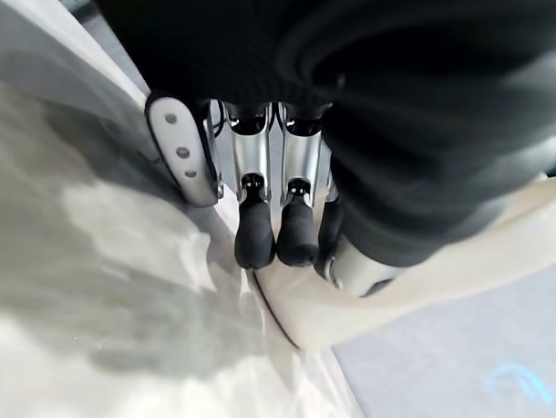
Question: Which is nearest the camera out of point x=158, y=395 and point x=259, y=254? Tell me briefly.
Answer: Point x=158, y=395 is closest.

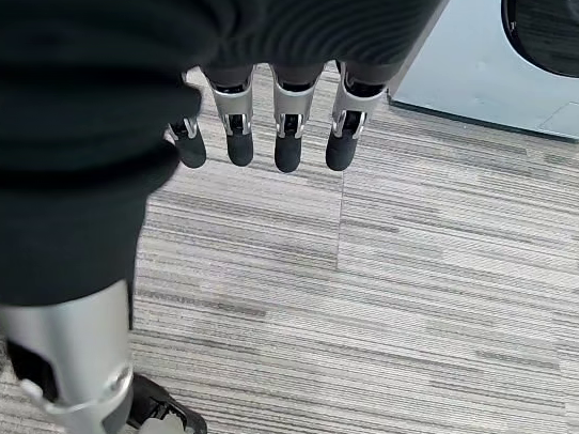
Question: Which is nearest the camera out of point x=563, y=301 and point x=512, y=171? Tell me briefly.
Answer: Point x=563, y=301 is closest.

